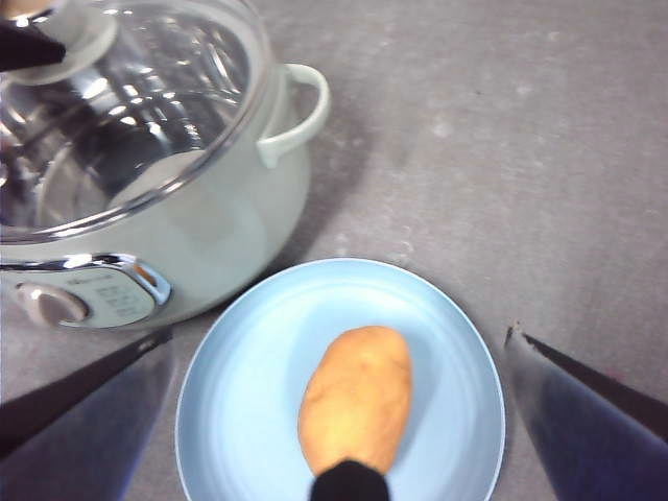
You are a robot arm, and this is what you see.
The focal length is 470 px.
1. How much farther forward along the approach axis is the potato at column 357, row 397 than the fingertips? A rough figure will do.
0.09 m or so.
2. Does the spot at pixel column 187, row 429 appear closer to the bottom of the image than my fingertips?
Yes.
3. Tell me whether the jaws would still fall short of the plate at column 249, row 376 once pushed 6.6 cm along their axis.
Yes.
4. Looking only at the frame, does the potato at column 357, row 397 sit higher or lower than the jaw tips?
In the frame, the potato at column 357, row 397 appears lower than the jaw tips.
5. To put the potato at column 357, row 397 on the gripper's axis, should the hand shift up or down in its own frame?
Move down.
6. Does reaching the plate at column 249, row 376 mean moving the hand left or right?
Hmm, left.
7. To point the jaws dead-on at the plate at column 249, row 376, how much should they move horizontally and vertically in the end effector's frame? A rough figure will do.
Go 0.06 m left and 0.13 m down.
